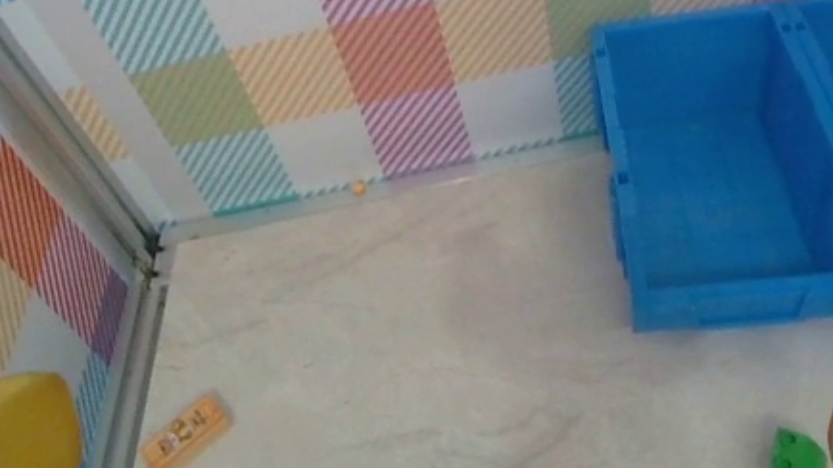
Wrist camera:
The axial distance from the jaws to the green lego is 23.6 cm.
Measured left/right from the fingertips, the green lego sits 20.2 cm right.
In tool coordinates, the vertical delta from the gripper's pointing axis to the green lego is 29.6 cm down.
